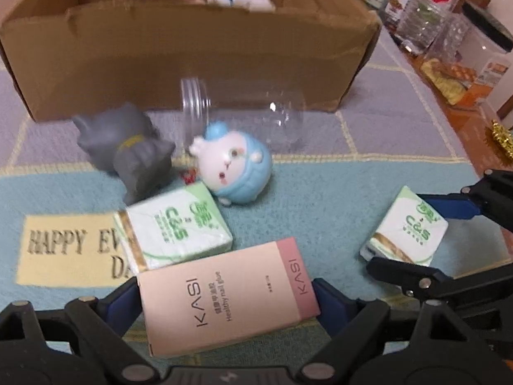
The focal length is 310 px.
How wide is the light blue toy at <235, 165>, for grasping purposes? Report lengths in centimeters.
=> 5 cm
